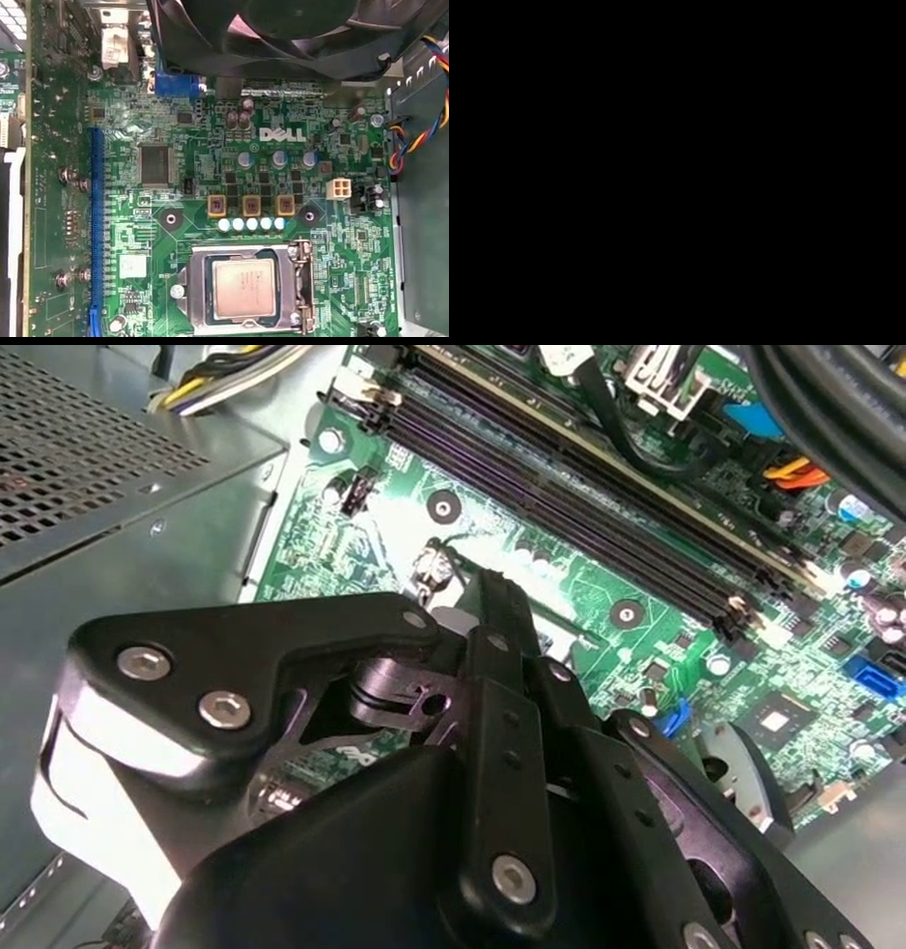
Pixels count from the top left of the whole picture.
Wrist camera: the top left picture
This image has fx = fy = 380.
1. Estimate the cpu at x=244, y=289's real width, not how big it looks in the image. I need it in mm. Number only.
33
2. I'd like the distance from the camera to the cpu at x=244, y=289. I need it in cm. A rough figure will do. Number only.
20
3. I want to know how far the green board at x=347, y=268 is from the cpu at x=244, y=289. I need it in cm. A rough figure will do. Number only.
6
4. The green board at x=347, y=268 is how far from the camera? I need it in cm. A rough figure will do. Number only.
22
